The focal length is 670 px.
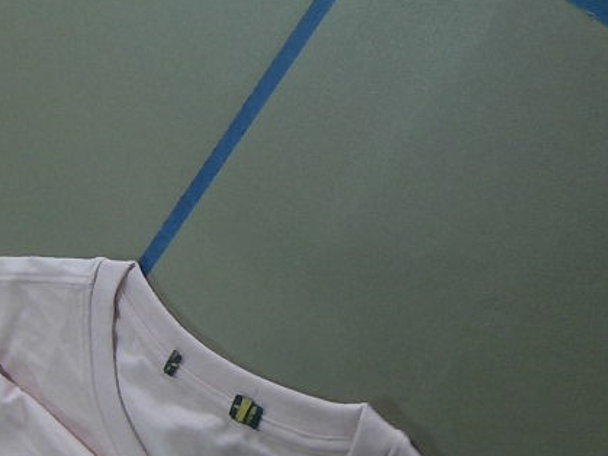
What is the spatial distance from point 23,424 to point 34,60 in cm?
21.6

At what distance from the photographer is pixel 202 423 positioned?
34.1 cm

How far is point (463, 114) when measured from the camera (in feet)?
0.958

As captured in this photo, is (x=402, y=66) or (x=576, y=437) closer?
(x=576, y=437)

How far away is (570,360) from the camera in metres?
0.260

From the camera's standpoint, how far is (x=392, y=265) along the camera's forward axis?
302mm

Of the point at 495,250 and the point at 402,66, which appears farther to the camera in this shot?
the point at 402,66

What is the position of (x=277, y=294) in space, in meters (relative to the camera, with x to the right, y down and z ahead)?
(-0.012, 0.032, 0.328)

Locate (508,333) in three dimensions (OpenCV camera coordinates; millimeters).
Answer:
(86, 44, 274)

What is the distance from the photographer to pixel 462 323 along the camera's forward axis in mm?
284

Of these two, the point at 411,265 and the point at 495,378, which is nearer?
the point at 495,378

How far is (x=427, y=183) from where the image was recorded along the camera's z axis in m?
0.297

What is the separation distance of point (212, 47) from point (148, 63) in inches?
1.67

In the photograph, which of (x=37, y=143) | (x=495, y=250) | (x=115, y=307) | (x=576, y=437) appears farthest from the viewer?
(x=37, y=143)

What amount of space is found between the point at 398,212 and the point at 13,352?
9.90 inches

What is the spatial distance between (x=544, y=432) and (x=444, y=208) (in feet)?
0.336

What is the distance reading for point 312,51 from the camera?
0.333 metres

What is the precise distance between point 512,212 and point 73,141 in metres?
0.258

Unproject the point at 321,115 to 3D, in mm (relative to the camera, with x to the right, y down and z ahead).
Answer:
(9, -54, 327)

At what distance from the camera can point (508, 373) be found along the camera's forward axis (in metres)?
0.272

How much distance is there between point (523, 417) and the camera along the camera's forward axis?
0.877 feet

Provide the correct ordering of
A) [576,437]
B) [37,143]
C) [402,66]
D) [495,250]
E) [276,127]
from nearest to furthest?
1. [576,437]
2. [495,250]
3. [402,66]
4. [276,127]
5. [37,143]

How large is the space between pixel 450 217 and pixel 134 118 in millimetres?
191
